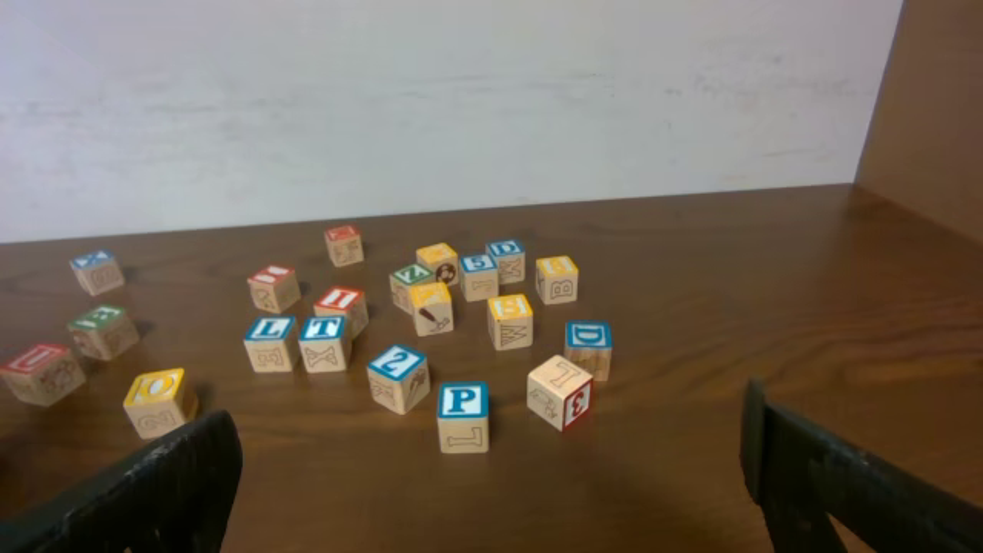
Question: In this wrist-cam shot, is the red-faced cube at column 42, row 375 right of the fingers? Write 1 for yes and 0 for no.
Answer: 0

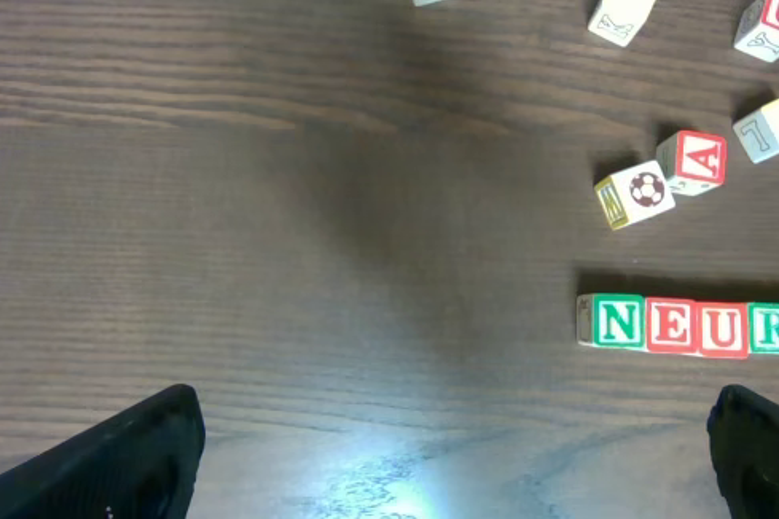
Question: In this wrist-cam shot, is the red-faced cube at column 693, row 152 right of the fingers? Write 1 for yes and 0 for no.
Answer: 1

